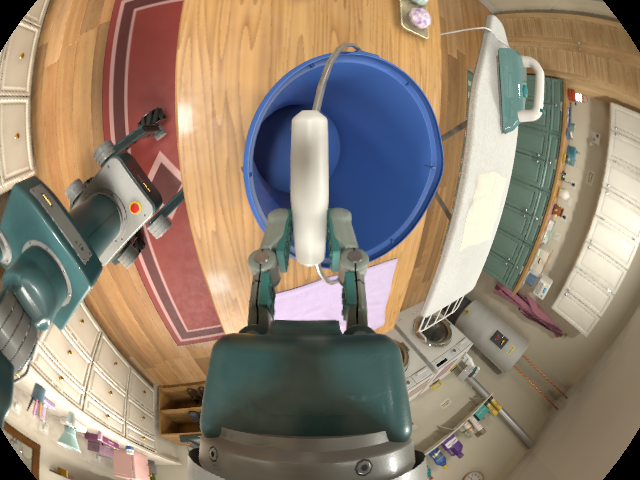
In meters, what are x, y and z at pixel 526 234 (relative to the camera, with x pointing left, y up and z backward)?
(-2.056, 0.055, -1.553)

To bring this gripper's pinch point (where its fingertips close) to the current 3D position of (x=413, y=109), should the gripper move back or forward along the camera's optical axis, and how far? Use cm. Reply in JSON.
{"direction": "forward", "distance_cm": 9.7}

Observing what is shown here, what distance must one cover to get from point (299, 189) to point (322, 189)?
12 mm

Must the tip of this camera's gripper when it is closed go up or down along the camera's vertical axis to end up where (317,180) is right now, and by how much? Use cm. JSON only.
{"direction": "up", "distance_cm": 2.5}

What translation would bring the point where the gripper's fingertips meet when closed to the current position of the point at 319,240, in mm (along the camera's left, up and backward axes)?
(-5, -5, -6)

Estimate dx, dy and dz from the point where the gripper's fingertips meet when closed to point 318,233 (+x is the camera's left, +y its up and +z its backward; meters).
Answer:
(-0.005, -0.001, -0.003)

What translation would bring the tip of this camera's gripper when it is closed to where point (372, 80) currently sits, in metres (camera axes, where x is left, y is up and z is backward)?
(-0.064, 0.174, -0.081)

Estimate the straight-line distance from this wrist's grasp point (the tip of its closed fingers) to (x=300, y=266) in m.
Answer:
0.39

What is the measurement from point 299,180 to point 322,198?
15 mm

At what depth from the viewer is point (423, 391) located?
1.85 meters

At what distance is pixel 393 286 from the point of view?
0.68 metres

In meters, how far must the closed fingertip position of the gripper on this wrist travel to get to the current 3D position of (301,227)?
0.005

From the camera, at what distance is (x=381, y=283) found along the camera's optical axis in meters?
0.64

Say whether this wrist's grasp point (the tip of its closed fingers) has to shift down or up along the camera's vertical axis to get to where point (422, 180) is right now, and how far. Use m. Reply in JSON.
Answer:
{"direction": "up", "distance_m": 0.074}

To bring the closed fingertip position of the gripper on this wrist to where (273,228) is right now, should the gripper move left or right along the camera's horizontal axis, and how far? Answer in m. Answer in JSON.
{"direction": "left", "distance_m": 0.018}

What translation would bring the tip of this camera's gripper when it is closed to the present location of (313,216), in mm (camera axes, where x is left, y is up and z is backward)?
(-2, 8, 4)

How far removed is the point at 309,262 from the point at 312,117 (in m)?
0.08

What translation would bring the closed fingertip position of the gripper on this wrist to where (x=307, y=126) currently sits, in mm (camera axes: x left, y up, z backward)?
(0, 49, 25)

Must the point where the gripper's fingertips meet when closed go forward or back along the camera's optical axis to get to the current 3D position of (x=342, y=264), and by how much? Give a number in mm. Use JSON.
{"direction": "back", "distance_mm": 26}

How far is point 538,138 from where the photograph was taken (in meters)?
1.21
